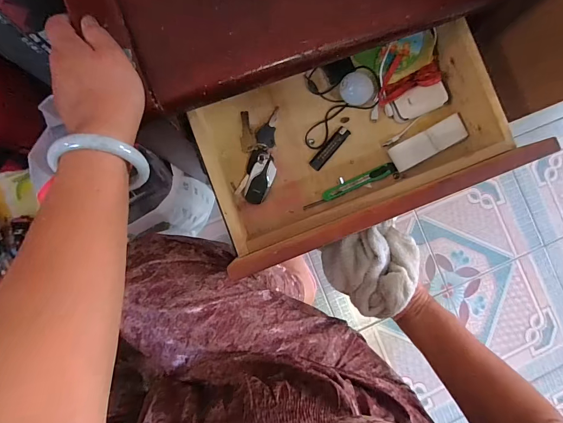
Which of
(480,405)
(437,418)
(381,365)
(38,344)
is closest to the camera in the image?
(38,344)

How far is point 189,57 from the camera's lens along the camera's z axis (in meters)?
0.33

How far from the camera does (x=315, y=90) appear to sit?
494 mm

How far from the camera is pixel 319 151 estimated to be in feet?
1.60

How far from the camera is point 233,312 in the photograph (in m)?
0.41

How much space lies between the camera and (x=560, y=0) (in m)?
0.44

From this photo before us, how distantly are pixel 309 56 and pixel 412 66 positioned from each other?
22.5 cm

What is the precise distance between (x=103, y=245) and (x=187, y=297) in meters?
0.17

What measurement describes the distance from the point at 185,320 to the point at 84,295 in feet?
0.59

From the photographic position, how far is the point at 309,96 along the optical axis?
0.49 m

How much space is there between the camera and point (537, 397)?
350 millimetres

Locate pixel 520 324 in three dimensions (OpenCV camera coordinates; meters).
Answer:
(0.619, 0.291, 0.827)

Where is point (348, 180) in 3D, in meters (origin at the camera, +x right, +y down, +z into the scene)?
(0.103, -0.047, 0.492)

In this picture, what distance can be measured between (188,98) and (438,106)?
37.1cm

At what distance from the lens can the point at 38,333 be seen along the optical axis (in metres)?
0.21

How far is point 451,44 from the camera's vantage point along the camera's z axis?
456 millimetres

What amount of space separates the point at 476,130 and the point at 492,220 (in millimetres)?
496

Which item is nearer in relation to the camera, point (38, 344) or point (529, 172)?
point (38, 344)

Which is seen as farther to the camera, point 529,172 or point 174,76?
point 529,172

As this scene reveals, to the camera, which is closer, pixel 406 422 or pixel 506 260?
pixel 406 422

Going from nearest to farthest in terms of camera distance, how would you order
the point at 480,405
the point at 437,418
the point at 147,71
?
the point at 147,71, the point at 480,405, the point at 437,418

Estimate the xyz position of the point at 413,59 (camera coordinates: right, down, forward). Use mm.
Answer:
(200, -229, 476)

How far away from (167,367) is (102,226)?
248 millimetres
